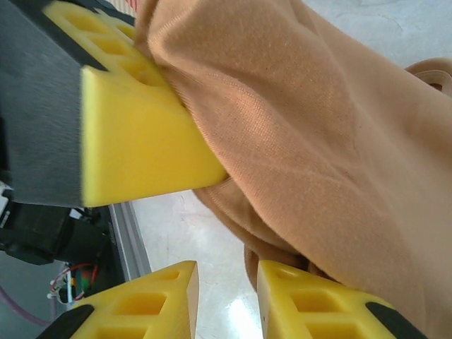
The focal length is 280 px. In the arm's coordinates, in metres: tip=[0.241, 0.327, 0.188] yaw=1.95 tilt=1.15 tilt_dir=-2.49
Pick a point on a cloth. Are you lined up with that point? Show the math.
Cloth: pixel (330, 139)
Spot straight below the gripper: (344, 326)
Gap right in the picture ≈ 0.045 m (measured in the arm's xy plane; from this camera angle, the point appears left of the landing spot)
Gap up in the picture ≈ 0.023 m
Picture right, in the arm's axes = (cos(yaw), sin(yaw)) = (cos(1.95), sin(1.95)) = (-0.370, 0.929)
Picture up, in the arm's axes = (-sin(yaw), cos(yaw)) = (-0.929, -0.370)
Move = gap right * picture right + gap up * picture up = 0.045 * (-0.370, 0.929) + 0.023 * (-0.929, -0.370) = (-0.038, 0.033) m
Target = tip + move = (0.241, 0.327) + (-0.038, 0.033) = (0.203, 0.360) m
Length of the move = sqrt((-0.038)^2 + 0.033^2) = 0.050 m
Lined up (within 0.02 m)? 0.050 >= 0.02, so no
